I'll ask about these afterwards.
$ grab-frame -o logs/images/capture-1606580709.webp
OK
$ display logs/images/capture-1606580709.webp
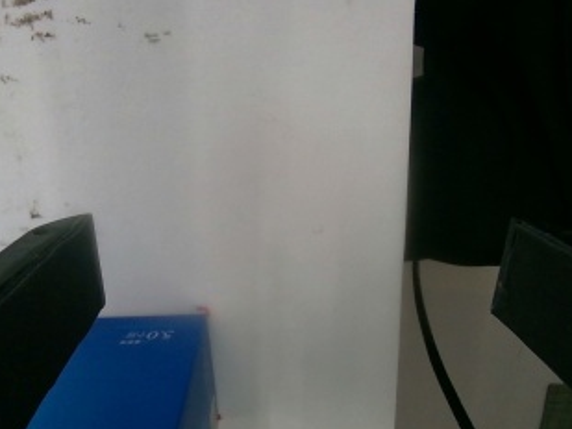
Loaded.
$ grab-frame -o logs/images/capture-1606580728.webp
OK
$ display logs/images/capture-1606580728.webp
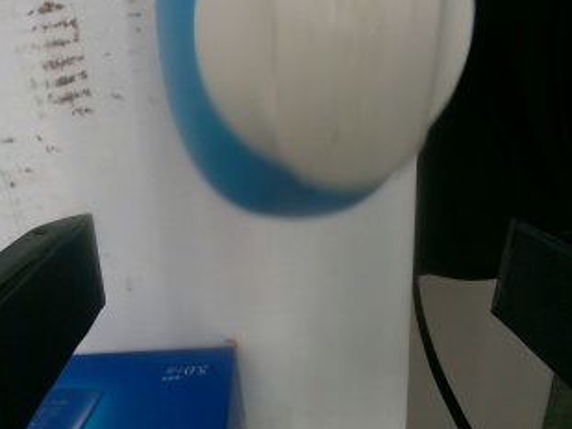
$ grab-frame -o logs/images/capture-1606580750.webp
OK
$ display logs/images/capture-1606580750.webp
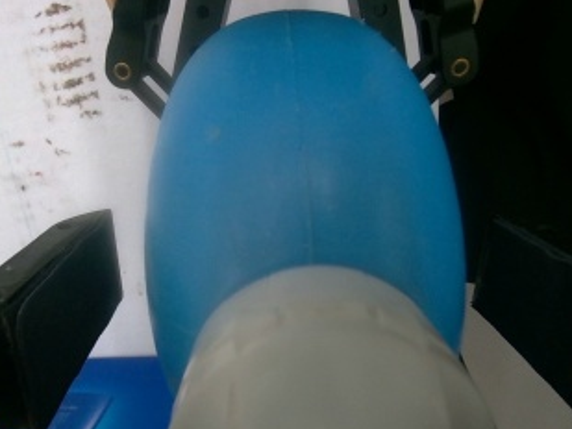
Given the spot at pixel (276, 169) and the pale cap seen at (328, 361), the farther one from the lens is the spot at pixel (276, 169).
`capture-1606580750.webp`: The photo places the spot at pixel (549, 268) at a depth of 3.1 inches.
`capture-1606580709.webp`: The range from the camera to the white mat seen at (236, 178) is 10.7 inches.
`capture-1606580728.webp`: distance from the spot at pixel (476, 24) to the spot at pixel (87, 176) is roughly 14.5 inches
